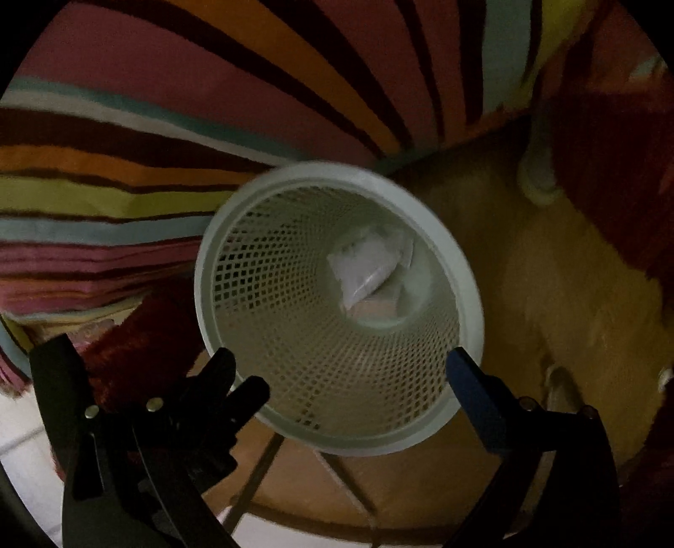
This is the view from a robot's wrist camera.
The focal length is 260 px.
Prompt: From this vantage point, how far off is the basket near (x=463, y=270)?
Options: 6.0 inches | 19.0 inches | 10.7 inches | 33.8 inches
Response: 6.0 inches

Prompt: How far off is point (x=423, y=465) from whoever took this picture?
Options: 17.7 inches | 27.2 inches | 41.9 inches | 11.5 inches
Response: 17.7 inches

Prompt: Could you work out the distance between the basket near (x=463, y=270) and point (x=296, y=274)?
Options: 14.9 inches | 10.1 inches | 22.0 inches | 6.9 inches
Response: 10.1 inches

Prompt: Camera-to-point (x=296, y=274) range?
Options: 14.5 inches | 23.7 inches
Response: 14.5 inches

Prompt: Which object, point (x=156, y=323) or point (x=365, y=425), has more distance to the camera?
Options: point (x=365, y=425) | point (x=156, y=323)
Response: point (x=156, y=323)

